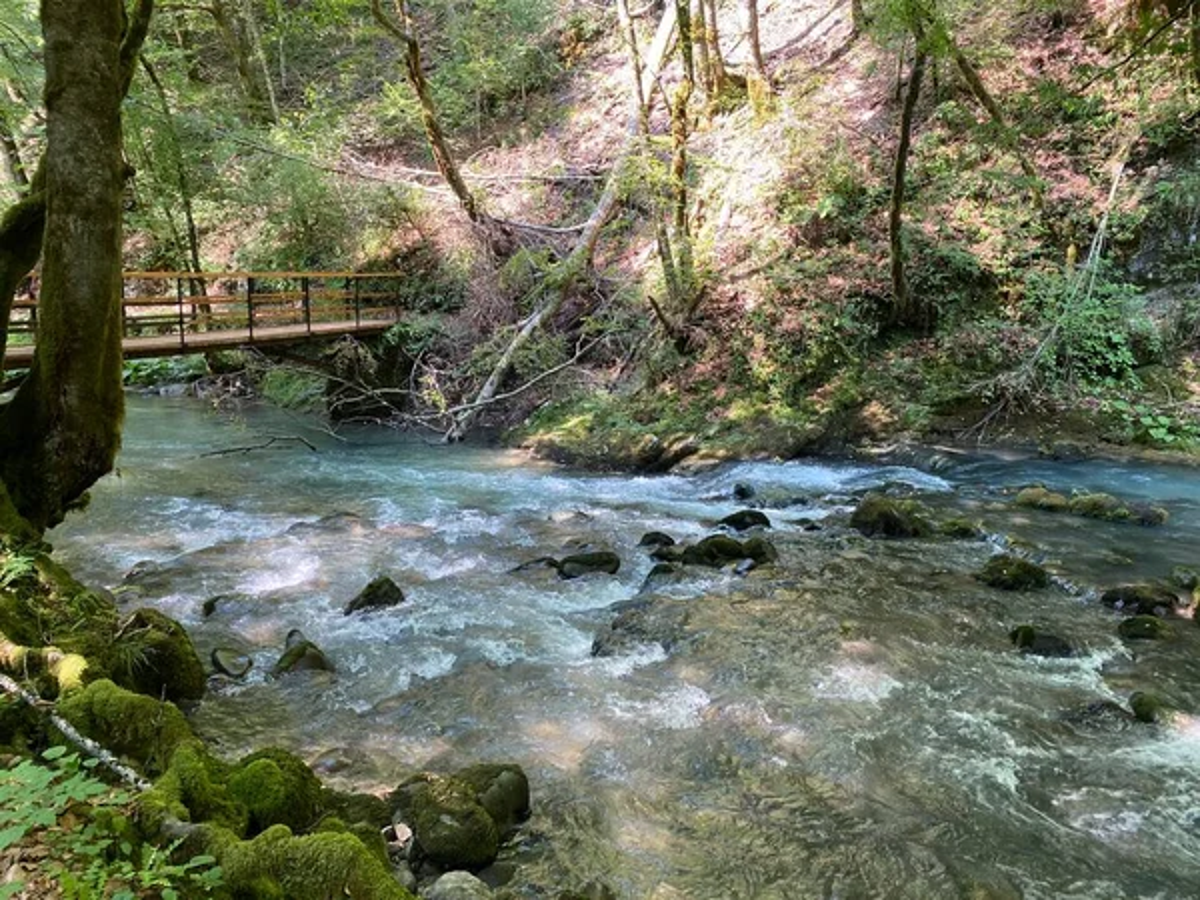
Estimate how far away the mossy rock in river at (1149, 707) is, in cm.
517.6
